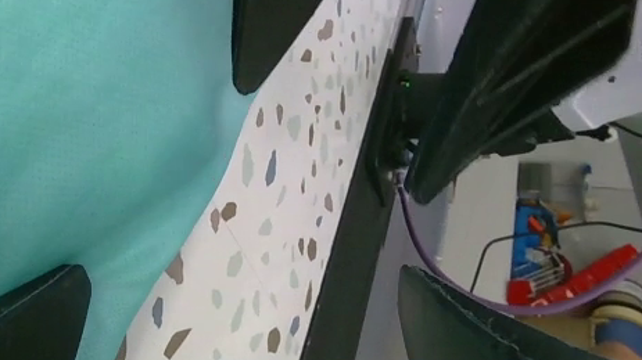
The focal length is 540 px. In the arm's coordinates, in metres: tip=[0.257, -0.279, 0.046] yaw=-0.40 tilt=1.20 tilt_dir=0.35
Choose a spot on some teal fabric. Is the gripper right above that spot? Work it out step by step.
Teal fabric: at (29, 112)
Going straight down, the gripper lands at: (138, 257)
Error right in the image ~ -0.039 m
Error up in the image ~ 0.044 m
Image right, in the arm's axes = (cos(yaw), sin(yaw)) = (cos(-0.40), sin(-0.40)) = (0.921, -0.389)
Image up, in the arm's axes = (-sin(yaw), cos(yaw)) = (0.389, 0.921)
Move = error right * image right + error up * image up = -0.039 * (0.921, -0.389) + 0.044 * (0.389, 0.921) = (-0.019, 0.056) m
New position = tip + move = (0.257, -0.279) + (-0.019, 0.056) = (0.238, -0.223) m
Distance to move = sqrt((-0.019)**2 + 0.056**2) = 0.059 m
Lined up (within 0.02 m)? 0.059 >= 0.02, so no
